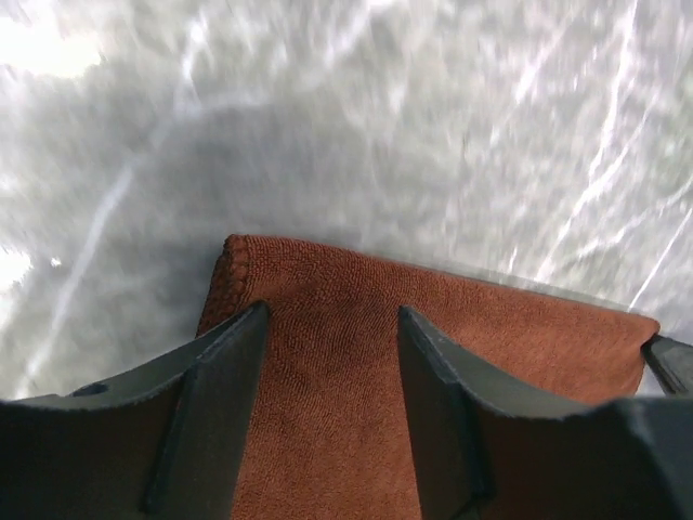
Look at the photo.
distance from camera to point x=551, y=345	23.6 centimeters.
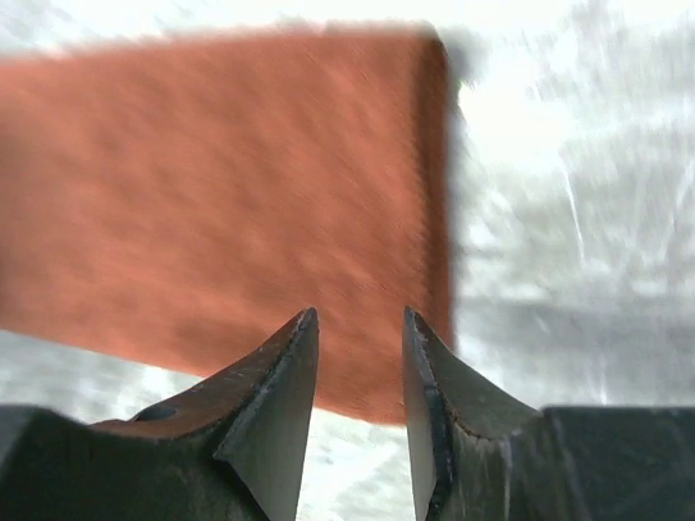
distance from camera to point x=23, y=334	31.4 centimeters.
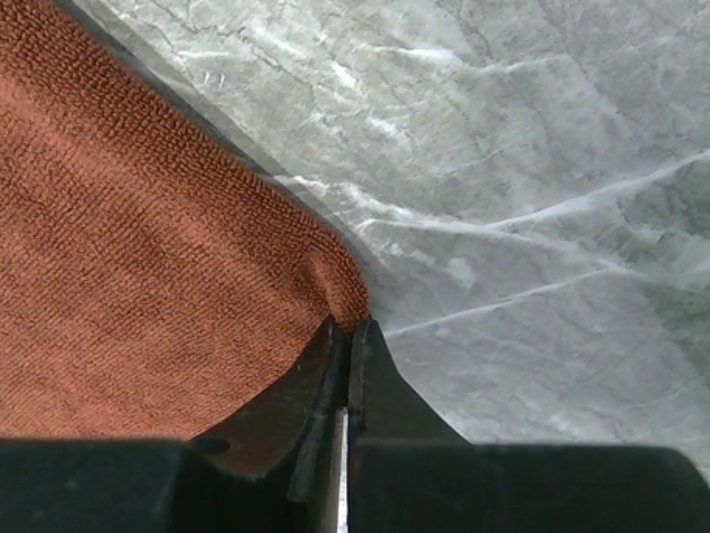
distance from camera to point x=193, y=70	11.6 centimeters.
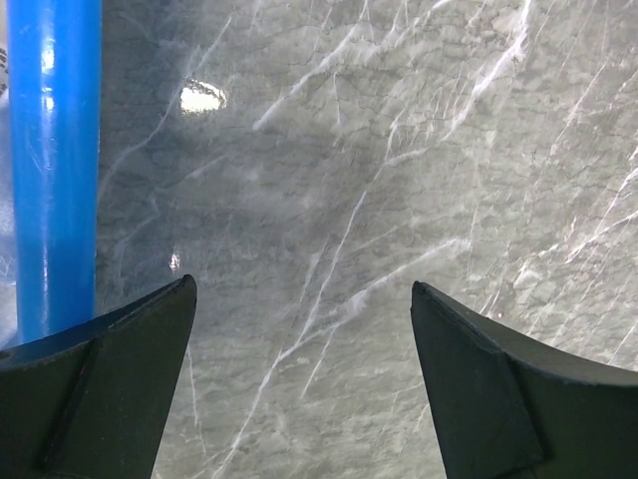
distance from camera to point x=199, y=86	20.9 centimeters.
